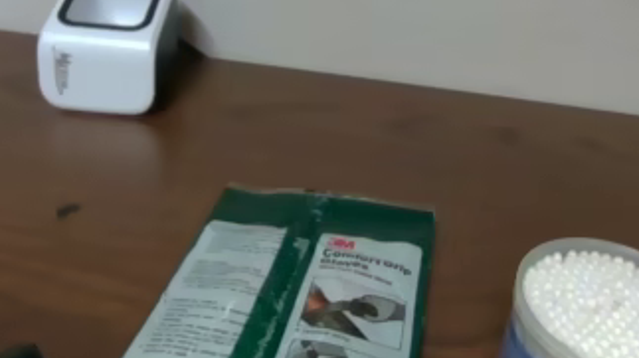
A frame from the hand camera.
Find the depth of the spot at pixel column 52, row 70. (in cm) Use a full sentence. The z-distance from the camera to the spot at pixel column 52, row 70 is 50.3 centimeters.
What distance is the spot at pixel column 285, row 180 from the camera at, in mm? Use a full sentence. The range from the camera to the spot at pixel column 285, row 180 is 455 millimeters.
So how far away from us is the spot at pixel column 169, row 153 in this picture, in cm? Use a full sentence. Seen from the camera, the spot at pixel column 169, row 153 lies at a depth of 47.5 centimeters.
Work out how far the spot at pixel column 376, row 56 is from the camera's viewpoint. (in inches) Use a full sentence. The spot at pixel column 376, row 56 sits 23.9 inches from the camera.
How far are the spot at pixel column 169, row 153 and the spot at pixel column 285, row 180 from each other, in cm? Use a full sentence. In the real scene, the spot at pixel column 169, row 153 and the spot at pixel column 285, row 180 are separated by 9.0 centimeters, point to point.
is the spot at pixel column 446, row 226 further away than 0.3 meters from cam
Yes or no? yes
